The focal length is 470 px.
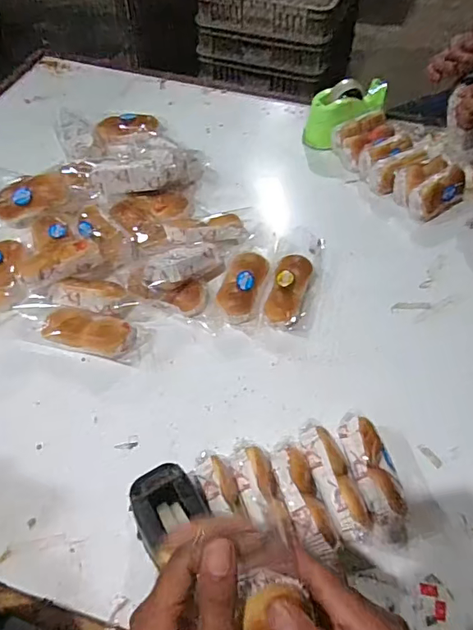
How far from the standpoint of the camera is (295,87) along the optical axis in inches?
55.70

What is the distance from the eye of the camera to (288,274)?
2.562ft

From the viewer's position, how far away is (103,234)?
2.716ft

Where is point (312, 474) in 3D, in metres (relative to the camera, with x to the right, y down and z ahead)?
(0.095, 0.199, 0.587)

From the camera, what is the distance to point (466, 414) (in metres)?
0.683

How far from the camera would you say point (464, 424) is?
0.676 metres

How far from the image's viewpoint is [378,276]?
33.46 inches

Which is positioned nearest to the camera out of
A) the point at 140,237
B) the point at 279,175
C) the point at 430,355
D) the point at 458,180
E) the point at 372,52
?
the point at 430,355

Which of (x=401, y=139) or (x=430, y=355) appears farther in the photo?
(x=401, y=139)

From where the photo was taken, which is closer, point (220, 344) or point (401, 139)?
point (220, 344)

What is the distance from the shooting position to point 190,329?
0.766 metres

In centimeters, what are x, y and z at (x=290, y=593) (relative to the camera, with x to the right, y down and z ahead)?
(3.3, 17.1, 29.0)

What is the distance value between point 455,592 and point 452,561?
0.033 m

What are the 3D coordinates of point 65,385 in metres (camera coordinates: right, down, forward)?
(-0.261, 0.107, 0.718)

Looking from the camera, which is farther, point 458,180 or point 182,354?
point 458,180

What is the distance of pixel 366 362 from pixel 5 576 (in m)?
0.569

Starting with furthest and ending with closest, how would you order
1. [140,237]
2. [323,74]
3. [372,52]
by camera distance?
[372,52]
[323,74]
[140,237]

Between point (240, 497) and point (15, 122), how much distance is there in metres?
0.992

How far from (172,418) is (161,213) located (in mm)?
404

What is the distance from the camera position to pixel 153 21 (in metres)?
1.413

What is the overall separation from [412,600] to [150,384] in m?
0.439

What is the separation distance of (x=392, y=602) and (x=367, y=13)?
2067mm

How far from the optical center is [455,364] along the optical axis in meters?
0.726
